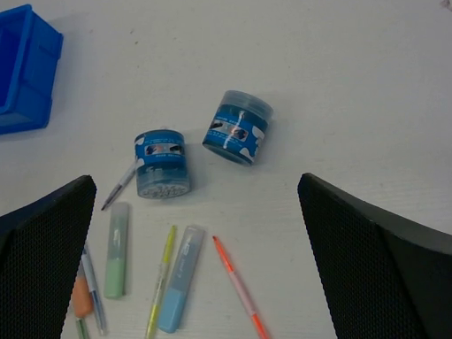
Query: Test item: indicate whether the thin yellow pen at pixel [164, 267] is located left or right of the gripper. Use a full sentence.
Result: With the gripper as reference, the thin yellow pen at pixel [164, 267] sits to the left.
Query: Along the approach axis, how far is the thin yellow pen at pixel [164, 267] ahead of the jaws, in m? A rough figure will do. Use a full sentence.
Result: The fingertips would draw even with the thin yellow pen at pixel [164, 267] after a forward move of 0.06 m.
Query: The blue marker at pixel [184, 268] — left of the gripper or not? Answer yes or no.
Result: yes
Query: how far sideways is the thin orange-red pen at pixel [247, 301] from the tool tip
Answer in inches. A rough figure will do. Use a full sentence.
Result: To line the gripper up with the thin orange-red pen at pixel [247, 301], it needs to move 2 in right.
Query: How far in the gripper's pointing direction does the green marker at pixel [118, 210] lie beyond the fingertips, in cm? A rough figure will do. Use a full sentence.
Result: Measured along the approach axis, the fingertips are short of the green marker at pixel [118, 210] by 13 cm.
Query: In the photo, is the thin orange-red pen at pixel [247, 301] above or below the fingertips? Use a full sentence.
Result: The thin orange-red pen at pixel [247, 301] appears below the fingertips in the photo.
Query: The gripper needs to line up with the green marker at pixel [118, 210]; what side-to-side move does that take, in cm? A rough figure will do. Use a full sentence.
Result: To be in line with the green marker at pixel [118, 210], the fingertips should slide 11 cm left.
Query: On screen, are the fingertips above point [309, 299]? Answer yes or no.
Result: Yes.
